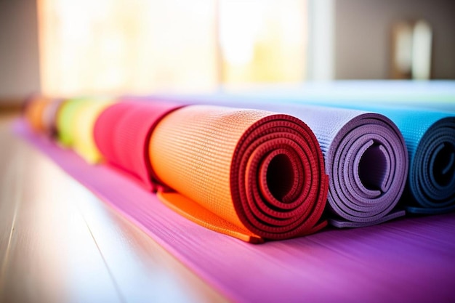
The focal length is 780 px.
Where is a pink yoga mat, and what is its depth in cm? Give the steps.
Pixel: (130, 136)
Edge pixels: (127, 172), (133, 101)
Span in the image = √((133 − 127)² + (172 − 101)²) = 71 px
Physical span ≈ 10.7 cm
Depth = focal length × physical span / span in the image = 780 × 10.7 / 71 = 117.5 cm
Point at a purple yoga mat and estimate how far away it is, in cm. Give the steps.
Pixel: (346, 157)
Edge pixels: (150, 98), (400, 192)
Span in the image = √((400 − 150)² + (192 − 98)²) = 267 px
Physical span ≈ 30.4 cm
Depth = focal length × physical span / span in the image = 780 × 30.4 / 267 = 88.8 cm
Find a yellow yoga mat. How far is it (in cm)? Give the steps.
Pixel: (87, 128)
Edge pixels: (84, 159), (91, 102)
Span in the image = √((91 − 84)² + (159 − 102)²) = 57 px
Physical span ≈ 11.3 cm
Depth = focal length × physical span / span in the image = 780 × 11.3 / 57 = 154.6 cm
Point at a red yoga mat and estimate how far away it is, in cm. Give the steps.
Pixel: (240, 171)
Edge pixels: (150, 140), (325, 200)
Span in the image = √((325 − 150)² + (200 − 140)²) = 185 px
Physical span ≈ 19.9 cm
Depth = focal length × physical span / span in the image = 780 × 19.9 / 185 = 83.9 cm
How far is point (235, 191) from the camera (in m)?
0.81
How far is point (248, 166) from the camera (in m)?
0.81
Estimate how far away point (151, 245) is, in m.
0.81
